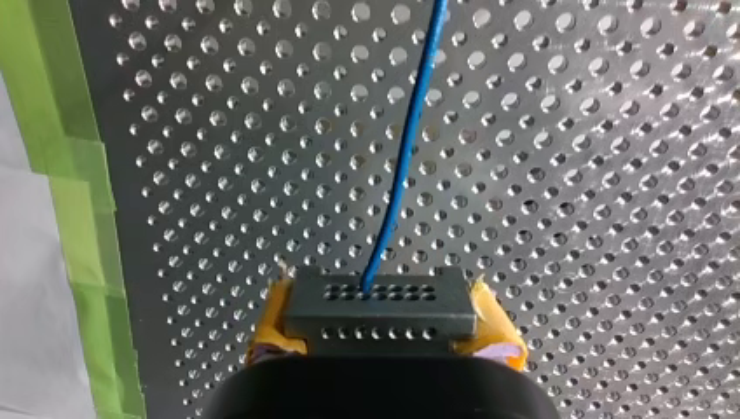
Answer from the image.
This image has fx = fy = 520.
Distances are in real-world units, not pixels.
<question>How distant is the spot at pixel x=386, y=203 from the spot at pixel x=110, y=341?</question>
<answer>23.8 cm</answer>
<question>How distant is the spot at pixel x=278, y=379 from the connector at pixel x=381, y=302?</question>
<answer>4.3 cm</answer>
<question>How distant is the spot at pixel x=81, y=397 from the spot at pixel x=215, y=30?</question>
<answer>32.5 cm</answer>
